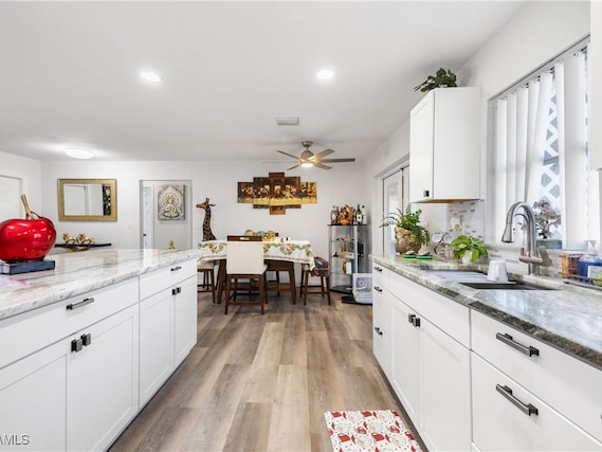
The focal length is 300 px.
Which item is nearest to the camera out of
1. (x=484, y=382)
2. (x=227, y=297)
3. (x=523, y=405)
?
(x=523, y=405)

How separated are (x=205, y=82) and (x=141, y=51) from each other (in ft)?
1.79

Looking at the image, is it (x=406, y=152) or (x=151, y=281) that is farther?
(x=406, y=152)

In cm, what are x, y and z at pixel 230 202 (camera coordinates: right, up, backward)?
(-134, 44, -548)

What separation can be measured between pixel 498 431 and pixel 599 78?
115 cm

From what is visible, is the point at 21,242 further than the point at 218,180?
No

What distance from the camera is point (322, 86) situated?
2519 millimetres

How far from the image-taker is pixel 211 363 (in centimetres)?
240

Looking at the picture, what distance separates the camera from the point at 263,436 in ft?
5.15

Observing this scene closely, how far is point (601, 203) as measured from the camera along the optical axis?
4.19 feet

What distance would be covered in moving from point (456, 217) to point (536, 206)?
717 millimetres

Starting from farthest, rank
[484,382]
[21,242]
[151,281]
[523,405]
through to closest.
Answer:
[151,281]
[21,242]
[484,382]
[523,405]

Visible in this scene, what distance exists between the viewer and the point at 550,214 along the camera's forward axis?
158cm

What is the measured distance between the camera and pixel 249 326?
3.32 meters

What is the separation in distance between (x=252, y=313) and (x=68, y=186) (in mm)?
4432

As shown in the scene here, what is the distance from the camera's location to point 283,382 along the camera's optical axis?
83.3 inches

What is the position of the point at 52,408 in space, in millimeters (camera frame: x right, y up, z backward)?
(-878, -641, -1017)

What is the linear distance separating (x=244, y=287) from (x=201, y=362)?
8.39ft

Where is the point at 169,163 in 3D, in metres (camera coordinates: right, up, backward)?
(-2.48, 1.17, -5.48)

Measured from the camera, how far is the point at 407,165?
146 inches

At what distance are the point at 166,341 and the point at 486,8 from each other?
2777 mm

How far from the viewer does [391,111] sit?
3131 millimetres

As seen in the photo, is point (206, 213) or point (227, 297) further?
point (206, 213)
